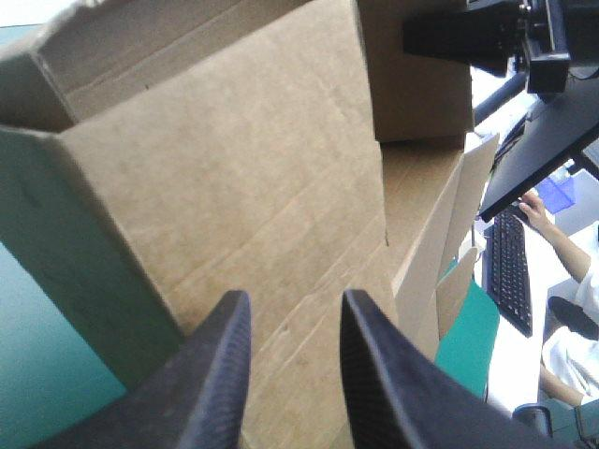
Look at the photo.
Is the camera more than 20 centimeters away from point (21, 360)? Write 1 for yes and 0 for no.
1

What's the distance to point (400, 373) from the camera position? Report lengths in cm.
Close to 7.9 centimeters.

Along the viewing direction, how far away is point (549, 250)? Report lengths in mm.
I'd say 1353 millimeters.

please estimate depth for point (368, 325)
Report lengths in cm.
Close to 9.6 centimeters.

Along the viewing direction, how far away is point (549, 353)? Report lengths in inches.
Estimated at 51.9 inches.

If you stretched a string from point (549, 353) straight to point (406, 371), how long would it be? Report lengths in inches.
Roughly 58.1 inches.

